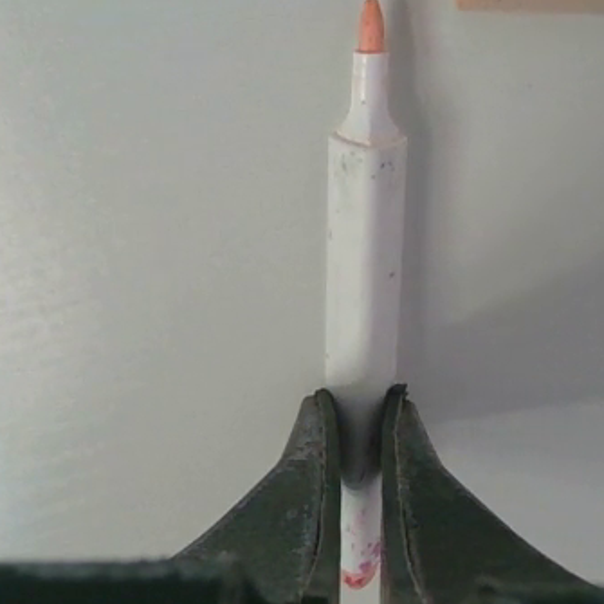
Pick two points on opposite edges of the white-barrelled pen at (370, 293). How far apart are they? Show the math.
True span ≈ 1.3 cm
Edge pixels: (328, 292), (400, 294)
Span in pixels = √((400 - 328)² + (294 - 292)²) = 72 px
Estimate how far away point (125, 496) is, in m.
0.16
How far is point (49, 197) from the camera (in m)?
0.13
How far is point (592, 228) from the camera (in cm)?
13.6
